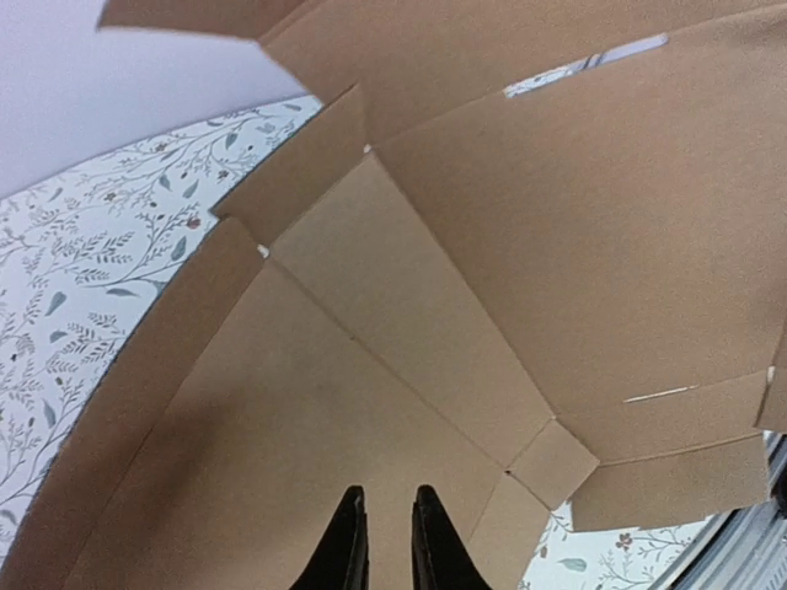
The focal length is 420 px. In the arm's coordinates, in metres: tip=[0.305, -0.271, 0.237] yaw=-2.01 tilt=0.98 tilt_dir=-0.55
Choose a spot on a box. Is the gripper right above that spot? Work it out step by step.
Box: at (514, 304)
Going straight down, the gripper lands at: (344, 511)
Error right in the picture ≈ 0.078 m
Error up in the picture ≈ 0.102 m
Picture right, in the arm's axes = (cos(yaw), sin(yaw)) = (cos(-2.01), sin(-2.01)) = (-0.425, -0.905)
Picture up, in the arm's axes = (-sin(yaw), cos(yaw)) = (0.905, -0.425)
Move = error right · picture right + error up · picture up = 0.078 · (-0.425, -0.905) + 0.102 · (0.905, -0.425) = (0.059, -0.114) m
Target = tip + move = (0.305, -0.271) + (0.059, -0.114) = (0.364, -0.385) m
Length of the move = √(0.059² + (-0.114)²) = 0.128 m
Lined up (within 0.02 m)? 0.128 ≥ 0.02, so no
